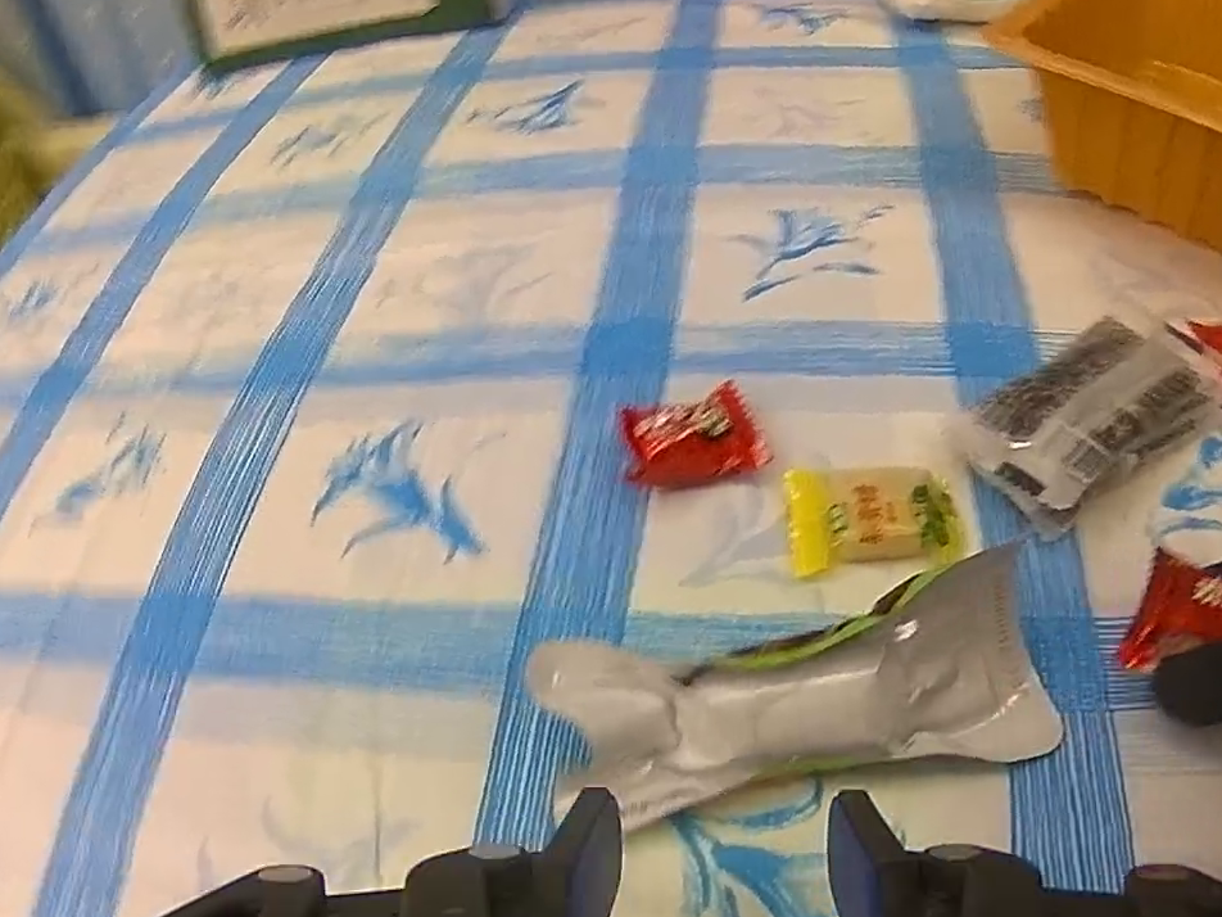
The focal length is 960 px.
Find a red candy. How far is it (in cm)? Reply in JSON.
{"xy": [693, 434], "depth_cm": 25.0}
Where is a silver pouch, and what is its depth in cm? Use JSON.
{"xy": [787, 716], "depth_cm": 19.8}
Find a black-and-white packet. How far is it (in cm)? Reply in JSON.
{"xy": [1104, 414], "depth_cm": 23.9}
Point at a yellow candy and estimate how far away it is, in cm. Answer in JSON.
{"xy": [870, 518], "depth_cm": 23.5}
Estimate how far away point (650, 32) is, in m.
0.447
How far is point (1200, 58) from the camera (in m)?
0.389
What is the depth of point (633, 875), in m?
0.198
